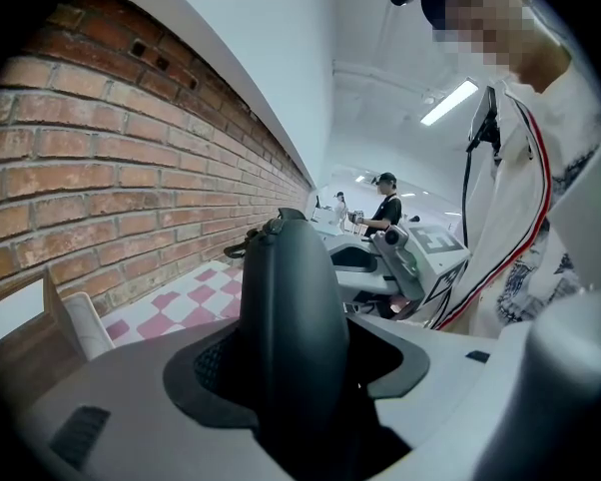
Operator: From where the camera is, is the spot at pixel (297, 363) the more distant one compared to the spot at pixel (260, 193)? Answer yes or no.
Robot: No
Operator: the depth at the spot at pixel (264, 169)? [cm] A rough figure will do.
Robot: Maybe 89 centimeters.
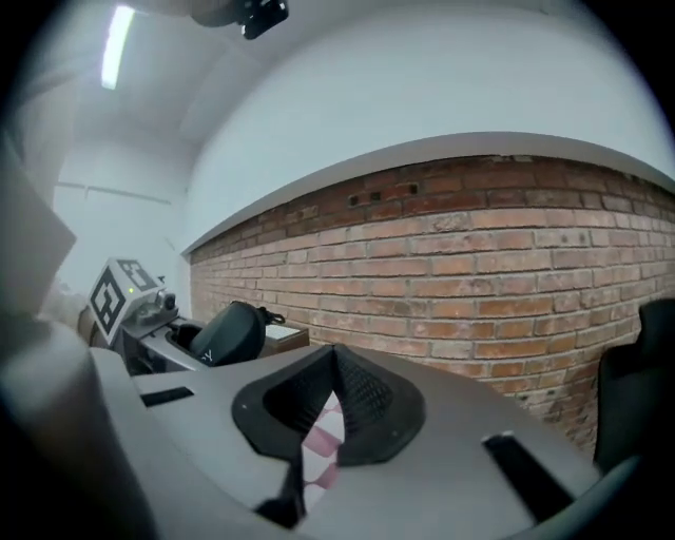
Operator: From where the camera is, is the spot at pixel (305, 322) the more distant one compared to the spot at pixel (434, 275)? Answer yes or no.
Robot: Yes
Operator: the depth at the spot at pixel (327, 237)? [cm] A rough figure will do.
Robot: Maybe 57 centimeters.
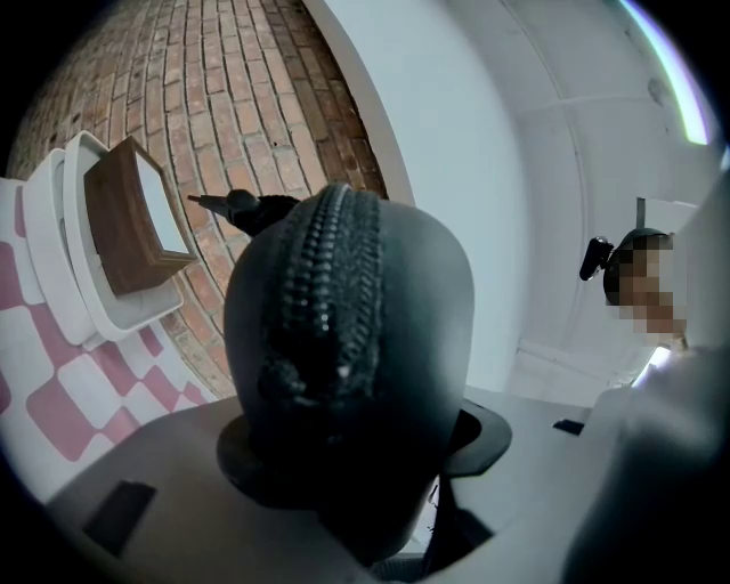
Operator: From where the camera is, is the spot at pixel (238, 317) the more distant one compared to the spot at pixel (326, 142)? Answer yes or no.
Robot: No
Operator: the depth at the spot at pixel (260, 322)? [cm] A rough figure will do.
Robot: Maybe 7 centimeters.
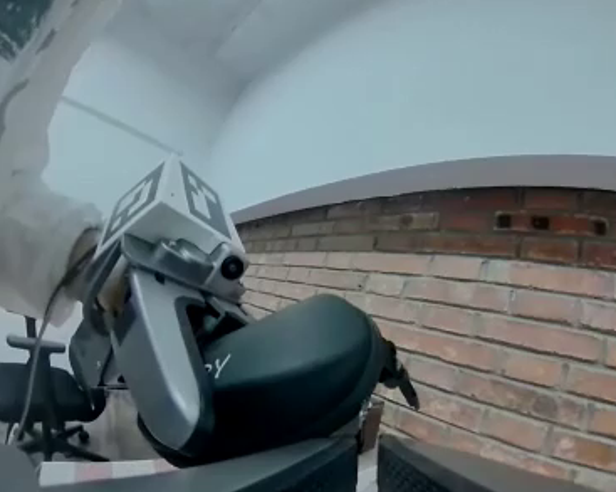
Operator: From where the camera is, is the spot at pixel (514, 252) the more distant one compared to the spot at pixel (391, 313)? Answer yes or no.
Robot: No
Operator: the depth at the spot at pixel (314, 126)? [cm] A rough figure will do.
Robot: Maybe 94 centimeters.
